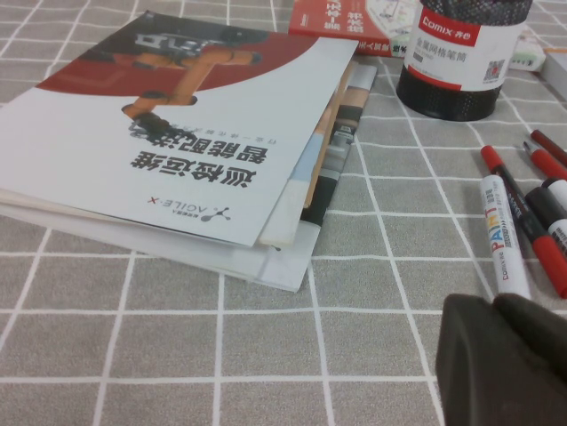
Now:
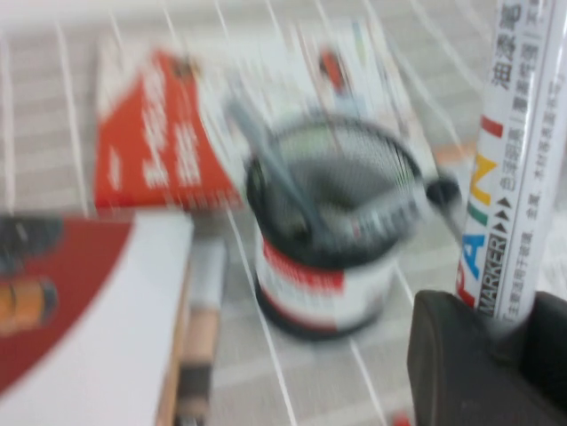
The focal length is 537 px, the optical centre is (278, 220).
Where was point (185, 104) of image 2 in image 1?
[355, 3]
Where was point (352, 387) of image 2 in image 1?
[465, 138]
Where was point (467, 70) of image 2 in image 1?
out of view
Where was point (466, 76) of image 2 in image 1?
out of view
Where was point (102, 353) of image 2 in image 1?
[291, 81]
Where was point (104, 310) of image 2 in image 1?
[293, 67]
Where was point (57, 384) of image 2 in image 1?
[261, 86]
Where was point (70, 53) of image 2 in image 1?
out of view
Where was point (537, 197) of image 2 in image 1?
out of view
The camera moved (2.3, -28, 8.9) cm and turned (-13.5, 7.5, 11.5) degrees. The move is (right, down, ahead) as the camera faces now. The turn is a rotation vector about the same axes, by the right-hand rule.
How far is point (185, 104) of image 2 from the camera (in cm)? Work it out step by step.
Match in image 1: (355, 3)
Lens distortion: small
Corrected for the turn = (355, 3) rotated by (13.5, -7.5, -11.5) degrees = (226, -166)
Shift in y = -166 − 104 = -270 px
Pixels from centre = -166 − 220 = -386 px
Depth = (focal length × move down − pixels from centre × move ahead) / shift = (537 × (-28) − (-386) × 8.9) / (-270) = (-15036 − (-3435.4)) / (-270) = -11600.6 / (-270) = 43.0 cm
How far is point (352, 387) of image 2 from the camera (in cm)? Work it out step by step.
Match in image 1: (465, 138)
Lens distortion: small
Corrected for the turn = (465, 138) rotated by (13.5, -7.5, -11.5) degrees = (366, -24)
Shift in y = -24 − 387 = -411 px
Pixels from centre = -24 − 220 = -244 px
Depth = (focal length × move down − pixels from centre × move ahead) / shift = (537 × (-28) − (-244) × 8.9) / (-411) = (-15036 − (-2171.6)) / (-411) = -12864.4 / (-411) = 31.3 cm
